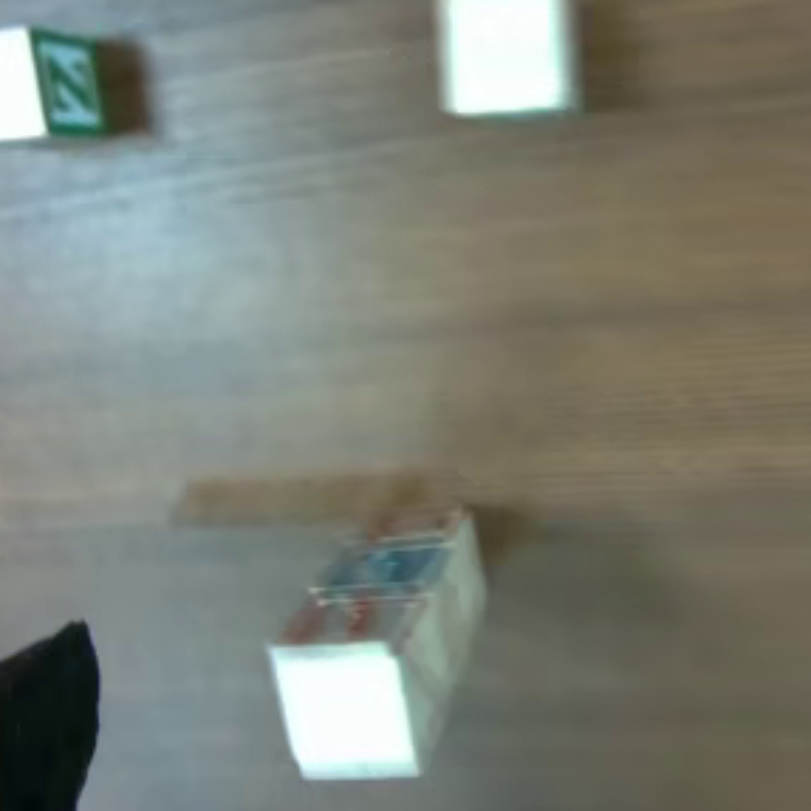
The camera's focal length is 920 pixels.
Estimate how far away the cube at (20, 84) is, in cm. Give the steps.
Actual size ≈ 3.1 cm
Opposite edges: (16, 26), (24, 139)
Size in the image = √((24 - 16)² + (139 - 26)²) = 113 px
Distance from the camera = focal length · actual size / size in the image = 920 · 3.1 / 113 = 25.2 cm
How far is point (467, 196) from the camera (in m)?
0.276
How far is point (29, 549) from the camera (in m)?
0.321
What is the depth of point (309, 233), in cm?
28.6
